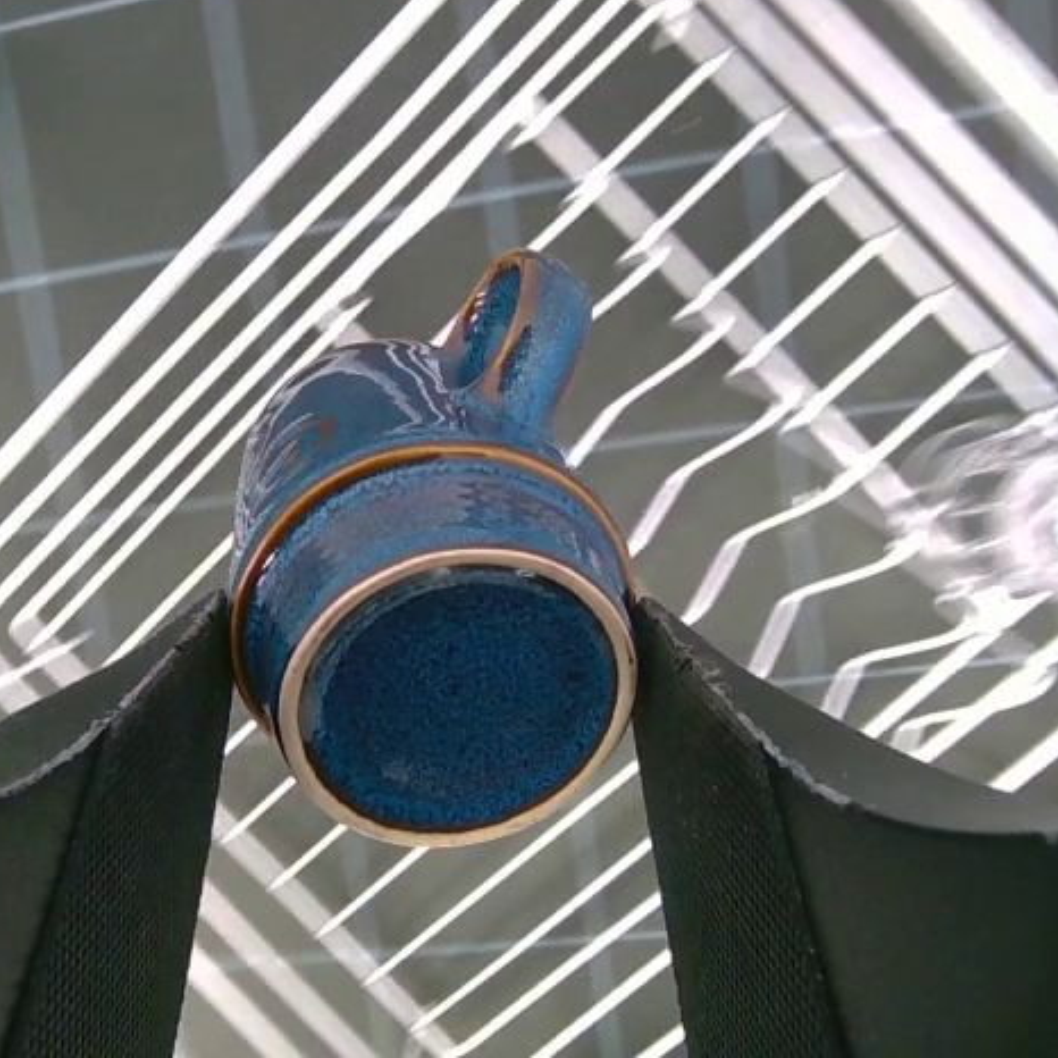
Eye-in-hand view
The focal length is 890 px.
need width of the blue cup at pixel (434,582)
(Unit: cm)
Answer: 5.8
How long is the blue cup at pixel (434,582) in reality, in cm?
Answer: 8.6
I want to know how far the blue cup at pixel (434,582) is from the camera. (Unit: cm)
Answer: 11.5
